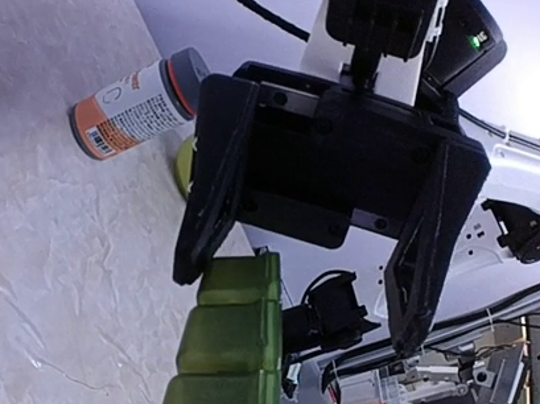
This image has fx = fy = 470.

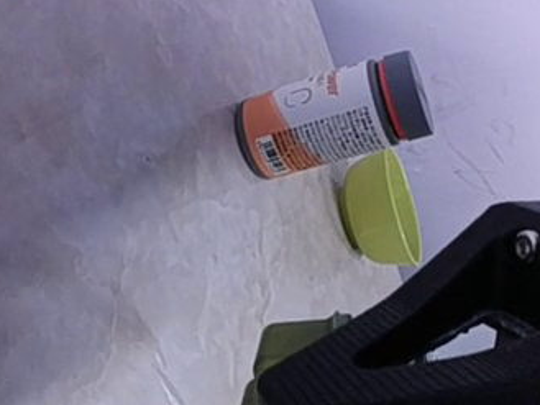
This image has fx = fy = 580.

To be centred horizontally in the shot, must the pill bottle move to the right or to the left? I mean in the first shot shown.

right

